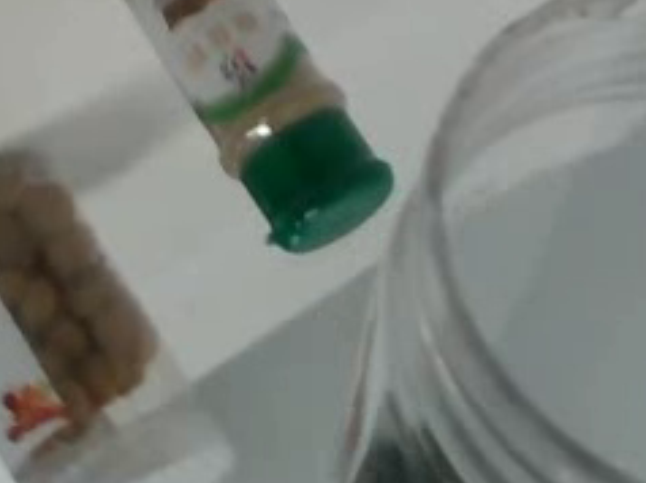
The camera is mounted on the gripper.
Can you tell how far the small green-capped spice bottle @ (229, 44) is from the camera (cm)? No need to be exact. Around 43cm.
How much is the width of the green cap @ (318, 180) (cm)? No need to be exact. Around 3cm.
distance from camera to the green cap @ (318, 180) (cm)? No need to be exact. Around 42cm.
